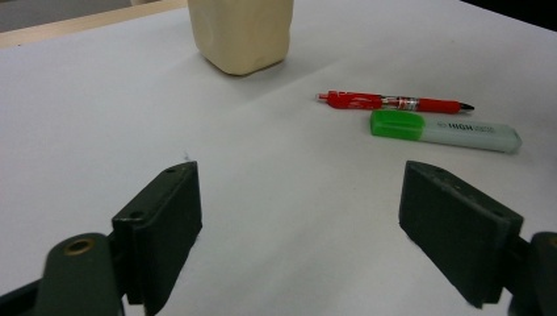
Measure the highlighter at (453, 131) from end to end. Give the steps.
Real size ≈ 12.1 cm
Edges: (370, 120), (520, 140)
Size in pixels = sqrt((520 - 370)^2 + (140 - 120)^2) = 151 px
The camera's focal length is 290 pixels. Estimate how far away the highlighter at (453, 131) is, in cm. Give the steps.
Depth = focal length * real size / size in pixels = 290 * 12.1 / 151 = 23.2 cm
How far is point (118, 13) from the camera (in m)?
0.427
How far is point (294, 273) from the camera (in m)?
0.164
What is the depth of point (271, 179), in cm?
20.8
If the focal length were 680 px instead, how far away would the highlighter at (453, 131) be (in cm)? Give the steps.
Depth = focal length * real size / size in pixels = 680 * 12.1 / 151 = 54.5 cm
